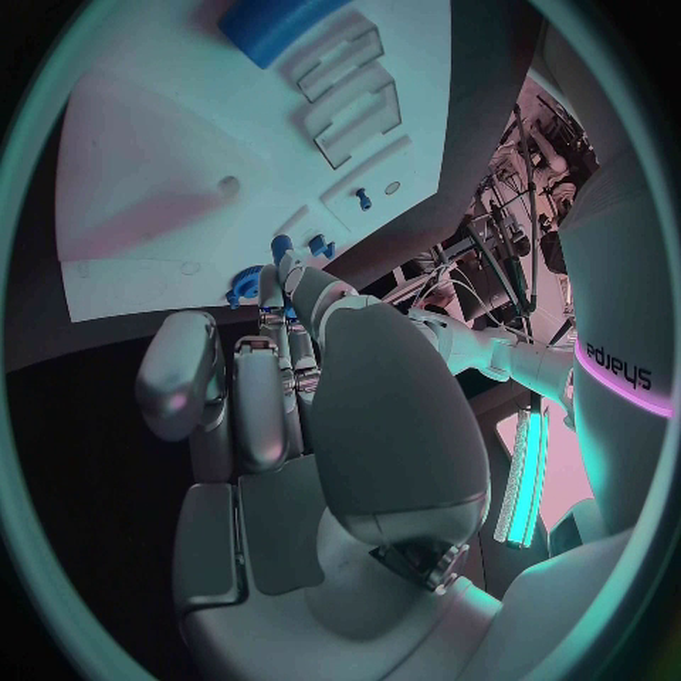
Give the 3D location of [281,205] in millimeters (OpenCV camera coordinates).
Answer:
(-56, -112, 177)

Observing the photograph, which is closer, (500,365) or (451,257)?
(500,365)

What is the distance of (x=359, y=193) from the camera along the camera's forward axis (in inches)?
7.88

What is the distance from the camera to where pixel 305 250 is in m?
0.279

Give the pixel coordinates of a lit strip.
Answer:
(525, 477)

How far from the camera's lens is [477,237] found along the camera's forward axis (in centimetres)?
53.2

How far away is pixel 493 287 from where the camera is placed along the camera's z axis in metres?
1.161

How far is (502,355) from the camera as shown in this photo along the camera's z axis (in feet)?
1.253

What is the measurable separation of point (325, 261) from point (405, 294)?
1.665 metres

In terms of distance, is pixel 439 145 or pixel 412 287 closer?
pixel 439 145

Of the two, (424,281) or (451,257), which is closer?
(451,257)

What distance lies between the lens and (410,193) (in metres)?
0.253

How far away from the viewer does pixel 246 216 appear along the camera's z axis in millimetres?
166

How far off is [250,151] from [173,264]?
0.130 m

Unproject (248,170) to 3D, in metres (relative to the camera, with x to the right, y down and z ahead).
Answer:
(-0.069, -0.109, 0.123)

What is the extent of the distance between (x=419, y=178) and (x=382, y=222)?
9.3 cm

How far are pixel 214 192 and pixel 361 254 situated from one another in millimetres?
350

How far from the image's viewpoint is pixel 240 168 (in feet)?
0.382
